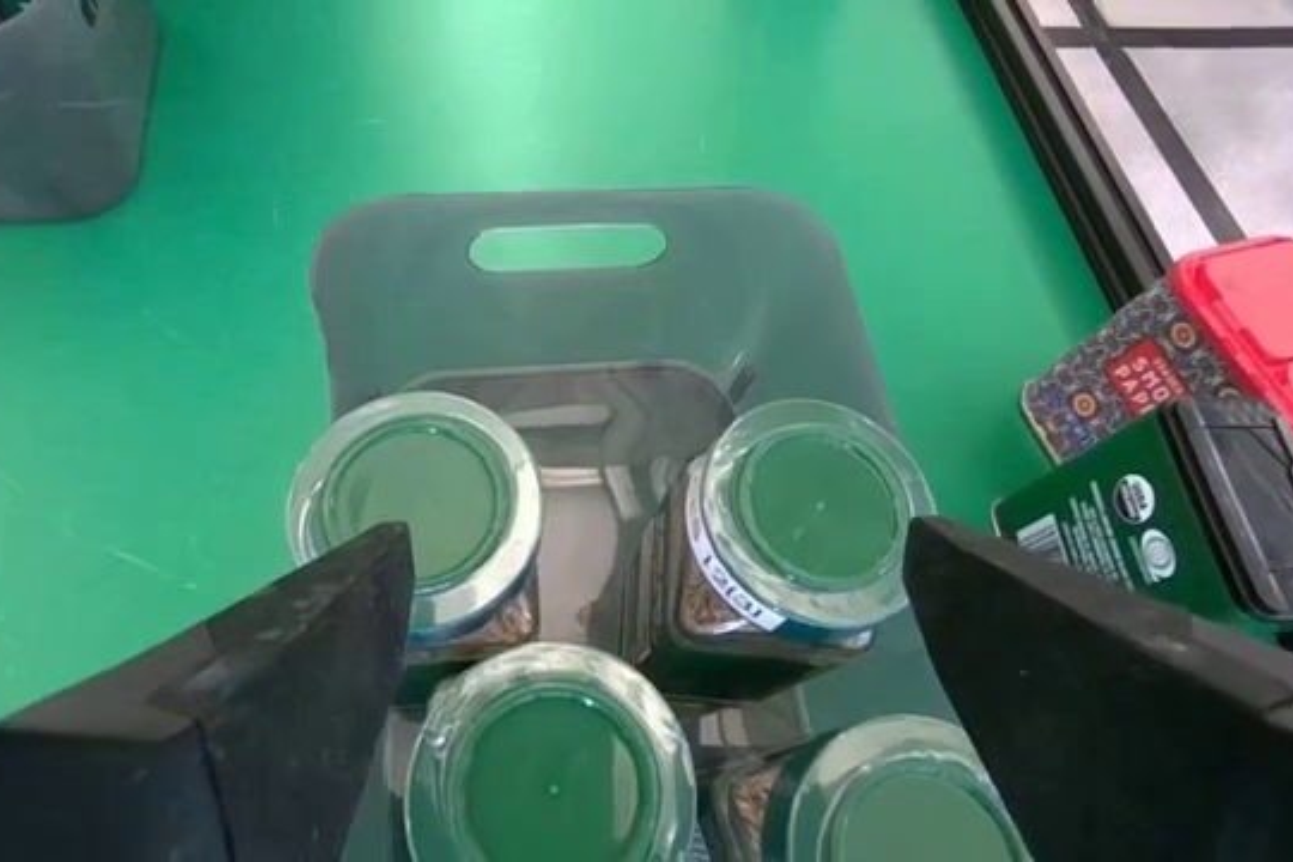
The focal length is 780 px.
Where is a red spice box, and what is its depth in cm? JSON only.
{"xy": [1231, 331], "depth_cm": 21.3}
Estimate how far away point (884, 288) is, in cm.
31.3
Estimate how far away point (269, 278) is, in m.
0.286
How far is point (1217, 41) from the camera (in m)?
1.725
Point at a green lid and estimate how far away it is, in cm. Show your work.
Position in the image: (422, 465)
Edge pixels: (322, 438), (527, 574)
Span in the image = sqrt((527 - 322)^2 + (574 - 438)^2) = 246 px
True span ≈ 4.5 cm
Distance from the camera = focal length * true span / span in the image = 780 * 4.5 / 246 = 14.3 cm
